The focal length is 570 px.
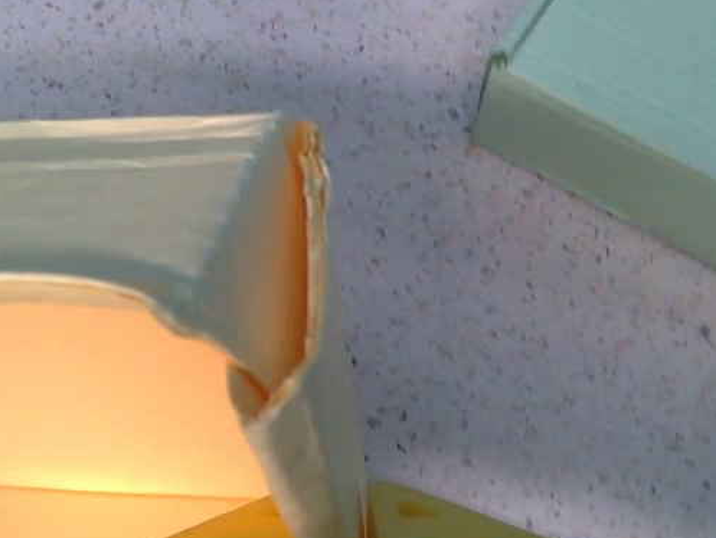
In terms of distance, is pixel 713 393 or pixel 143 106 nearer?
pixel 713 393

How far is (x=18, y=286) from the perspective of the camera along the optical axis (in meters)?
0.054

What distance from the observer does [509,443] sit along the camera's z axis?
7.03 inches

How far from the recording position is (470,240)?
19.7cm

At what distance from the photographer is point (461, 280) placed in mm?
193

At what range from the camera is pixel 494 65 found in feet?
0.551

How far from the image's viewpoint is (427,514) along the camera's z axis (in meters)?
0.076

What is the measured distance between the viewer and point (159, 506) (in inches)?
5.18

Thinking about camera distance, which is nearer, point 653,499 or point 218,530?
point 218,530

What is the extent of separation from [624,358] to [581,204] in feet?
0.177

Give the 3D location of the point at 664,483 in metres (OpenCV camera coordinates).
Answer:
(0.095, 0.066, 0.172)

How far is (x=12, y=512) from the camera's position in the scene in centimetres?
13.0

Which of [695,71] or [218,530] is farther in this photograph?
[695,71]

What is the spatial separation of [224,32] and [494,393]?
6.76 inches

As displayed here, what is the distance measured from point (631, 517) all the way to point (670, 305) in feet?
0.225

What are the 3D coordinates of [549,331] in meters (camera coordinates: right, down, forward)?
(0.063, 0.021, 0.186)

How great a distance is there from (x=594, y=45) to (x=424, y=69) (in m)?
0.066
